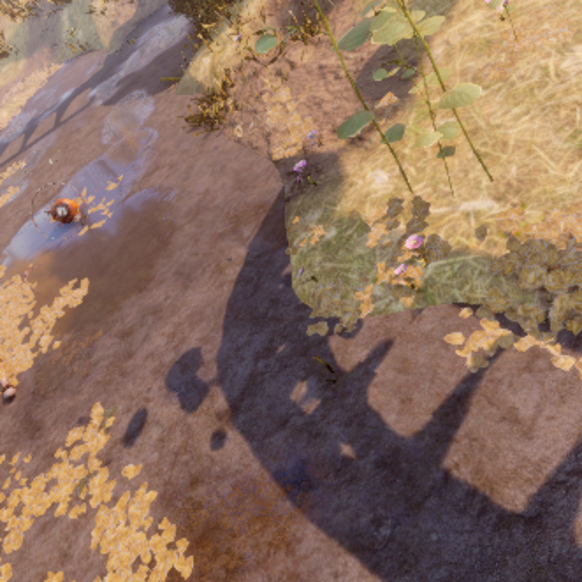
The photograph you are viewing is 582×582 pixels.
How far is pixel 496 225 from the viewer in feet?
16.7

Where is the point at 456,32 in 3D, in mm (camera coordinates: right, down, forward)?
(1936, -3092, 6855)

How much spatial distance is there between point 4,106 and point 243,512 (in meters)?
17.9

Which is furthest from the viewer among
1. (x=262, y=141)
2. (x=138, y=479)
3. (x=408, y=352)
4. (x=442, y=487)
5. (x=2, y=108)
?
(x=2, y=108)

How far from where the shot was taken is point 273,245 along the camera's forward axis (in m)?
6.78

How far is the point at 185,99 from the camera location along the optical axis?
10.9m

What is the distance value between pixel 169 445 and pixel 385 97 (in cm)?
489

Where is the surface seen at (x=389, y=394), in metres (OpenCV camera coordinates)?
(0.79, 0.86, 4.84)

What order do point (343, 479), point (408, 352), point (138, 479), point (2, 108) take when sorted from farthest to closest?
point (2, 108)
point (138, 479)
point (408, 352)
point (343, 479)

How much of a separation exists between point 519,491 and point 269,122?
20.2ft

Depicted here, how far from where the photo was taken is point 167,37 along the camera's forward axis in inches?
550

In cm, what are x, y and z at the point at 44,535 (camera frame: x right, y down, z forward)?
(-258, 254, 570)

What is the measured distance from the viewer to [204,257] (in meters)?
7.31

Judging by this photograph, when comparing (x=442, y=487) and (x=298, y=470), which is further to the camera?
(x=298, y=470)

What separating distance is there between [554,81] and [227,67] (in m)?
6.45

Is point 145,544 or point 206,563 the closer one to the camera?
point 206,563

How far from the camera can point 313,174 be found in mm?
7113

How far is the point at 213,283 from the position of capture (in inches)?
271

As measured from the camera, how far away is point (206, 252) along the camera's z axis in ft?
24.2

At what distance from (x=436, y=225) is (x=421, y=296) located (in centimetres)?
73

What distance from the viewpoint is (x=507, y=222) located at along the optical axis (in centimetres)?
501

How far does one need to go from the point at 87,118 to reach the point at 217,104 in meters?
5.05

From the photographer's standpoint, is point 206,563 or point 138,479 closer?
point 206,563
